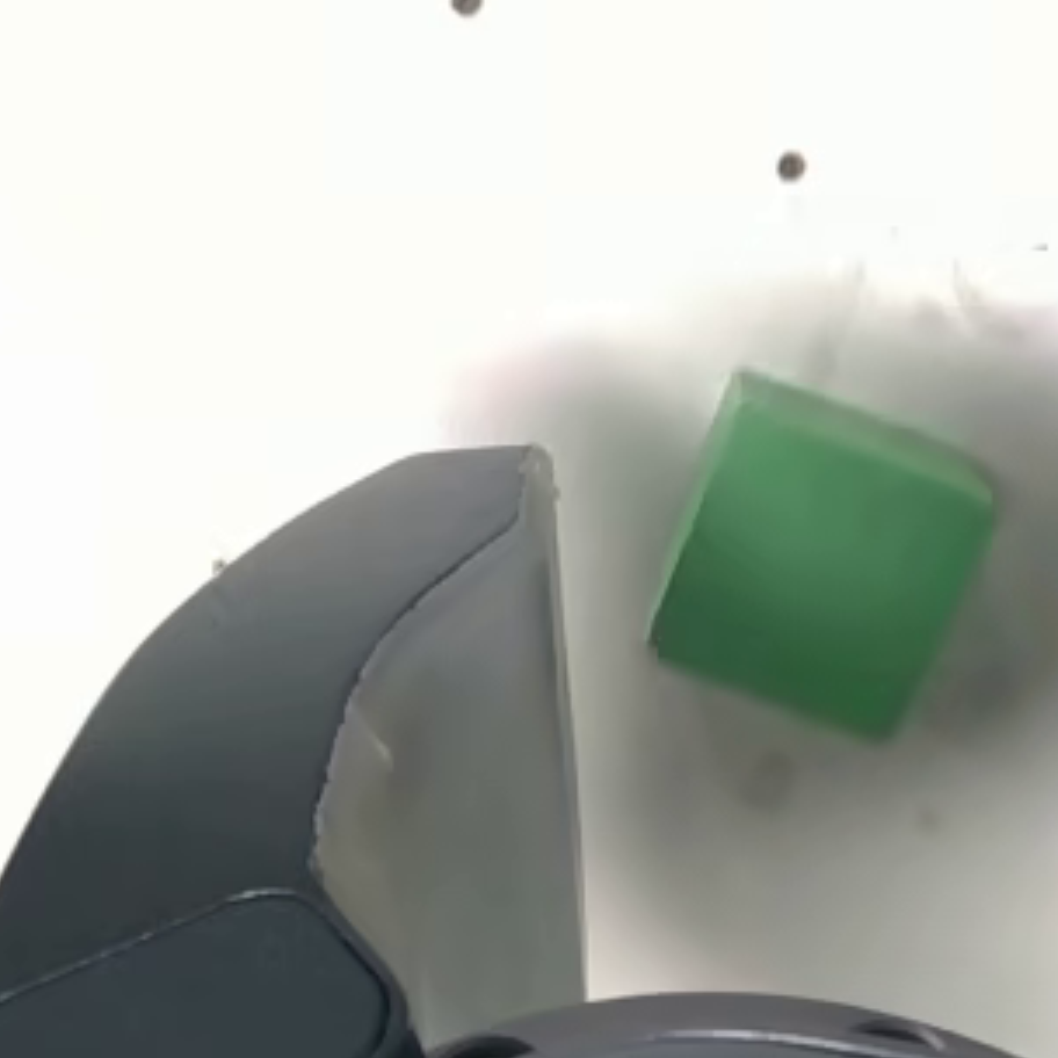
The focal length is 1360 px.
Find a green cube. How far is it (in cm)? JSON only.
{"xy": [819, 551], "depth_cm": 20.0}
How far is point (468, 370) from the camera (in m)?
0.23
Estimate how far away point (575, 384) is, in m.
0.23
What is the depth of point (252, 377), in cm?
24.1
